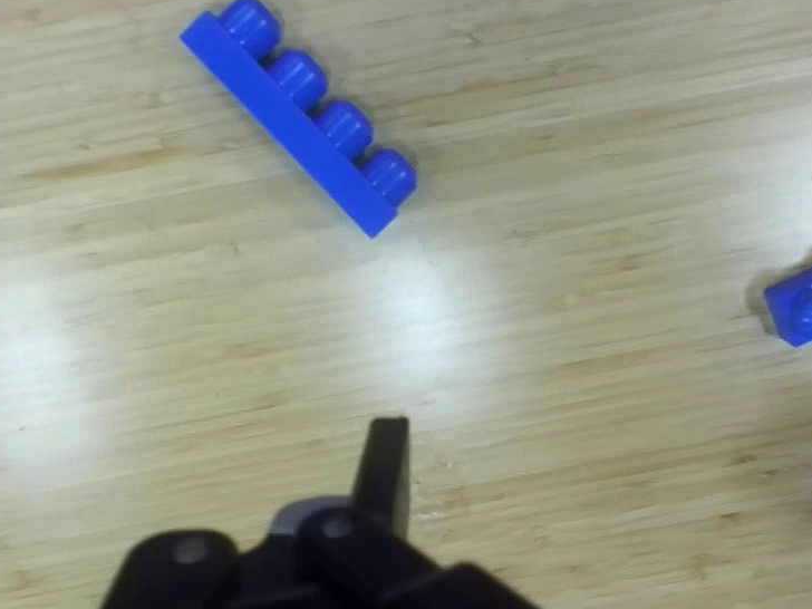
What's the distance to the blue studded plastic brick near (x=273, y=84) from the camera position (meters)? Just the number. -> 0.382
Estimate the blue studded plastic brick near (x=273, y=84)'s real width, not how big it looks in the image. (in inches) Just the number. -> 1.4
